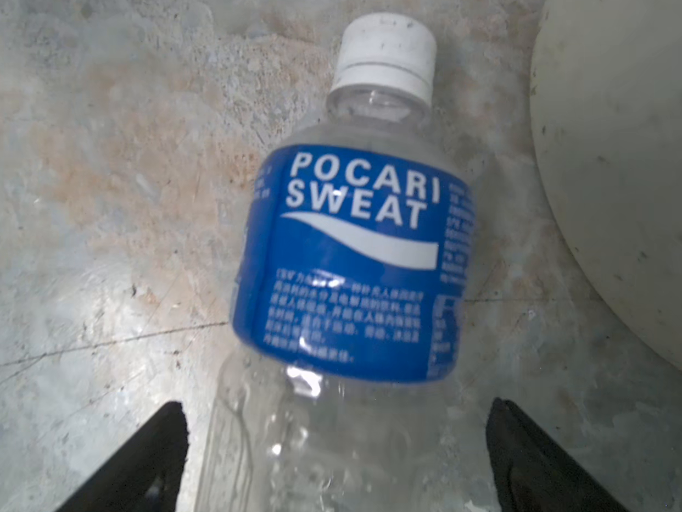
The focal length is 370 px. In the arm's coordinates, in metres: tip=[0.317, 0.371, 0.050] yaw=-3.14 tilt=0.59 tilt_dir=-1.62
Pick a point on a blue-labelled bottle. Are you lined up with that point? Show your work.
Blue-labelled bottle: at (351, 281)
Spot straight below the gripper: (326, 371)
Offset right in the image ≈ 0.004 m
Offset up in the image ≈ 0.035 m
Image right, in the arm's axes = (cos(yaw), sin(yaw)) = (cos(-3.14), sin(-3.14)) = (-1.000, -0.002)
Image up, in the arm's axes = (-sin(yaw), cos(yaw)) = (0.002, -1.000)
Move = offset right × image right + offset up × image up = 0.004 × (-1.000, -0.002) + 0.035 × (0.002, -1.000) = (-0.004, -0.035) m
Target = tip + move = (0.317, 0.371) + (-0.004, -0.035) = (0.313, 0.336) m
Distance to move = √((-0.004)² + (-0.035)²) = 0.035 m
Lined up (within 0.02 m)? 0.035 ≥ 0.02, so no
